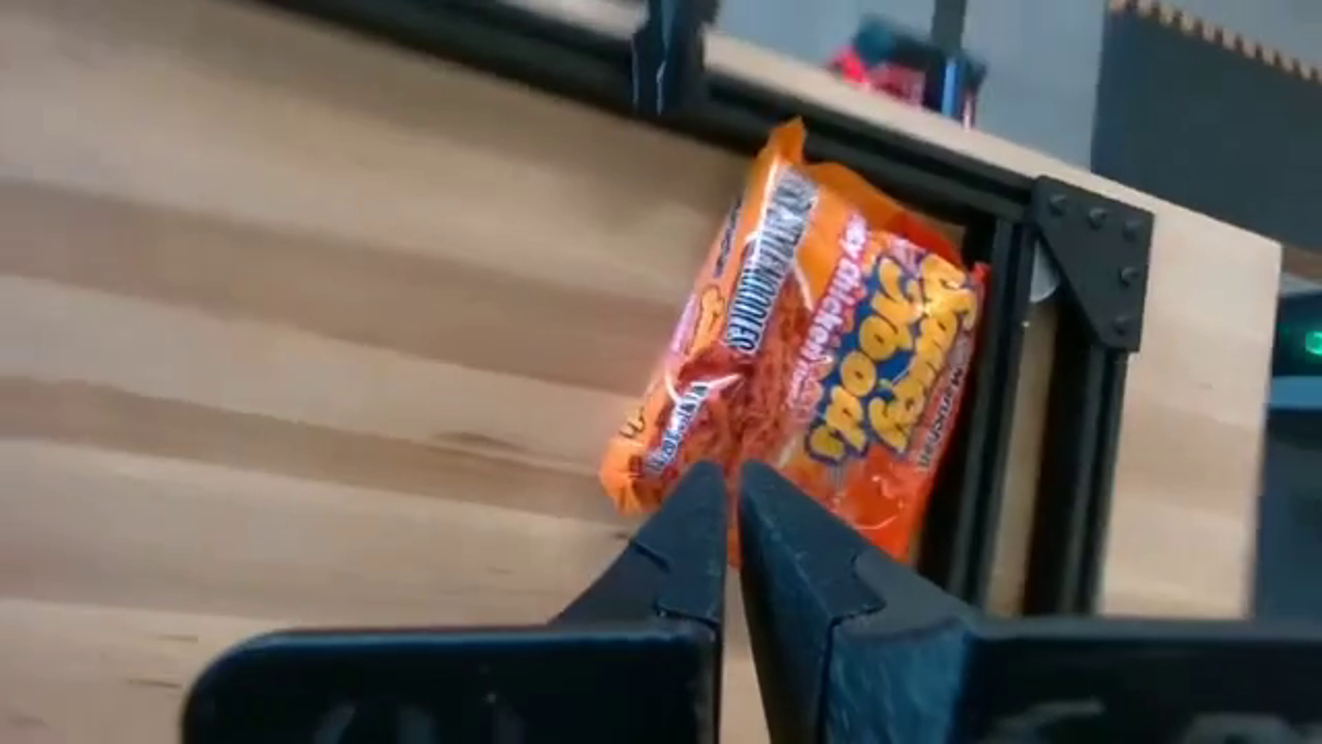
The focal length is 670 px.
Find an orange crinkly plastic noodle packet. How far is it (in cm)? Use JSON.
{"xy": [810, 373], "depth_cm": 21.6}
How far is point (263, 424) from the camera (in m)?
0.205
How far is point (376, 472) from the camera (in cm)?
21.3
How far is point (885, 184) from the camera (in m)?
0.251
